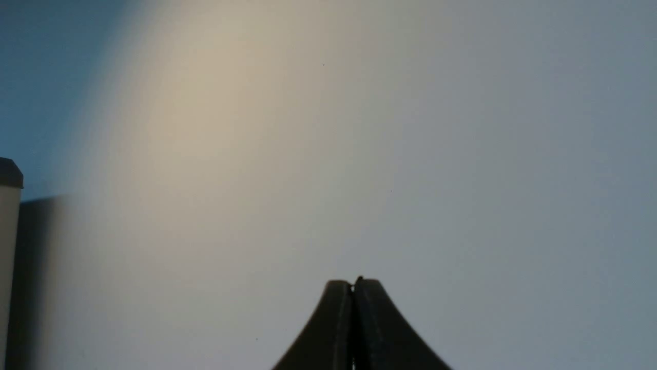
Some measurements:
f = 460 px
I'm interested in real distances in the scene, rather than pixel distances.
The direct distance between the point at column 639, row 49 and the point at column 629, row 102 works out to 1.5 inches.
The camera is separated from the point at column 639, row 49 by 12.7 inches.
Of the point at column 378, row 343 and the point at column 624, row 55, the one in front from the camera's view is the point at column 378, row 343.
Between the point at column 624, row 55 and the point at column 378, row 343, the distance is 13.0 inches.
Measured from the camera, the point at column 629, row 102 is 12.5 inches away.
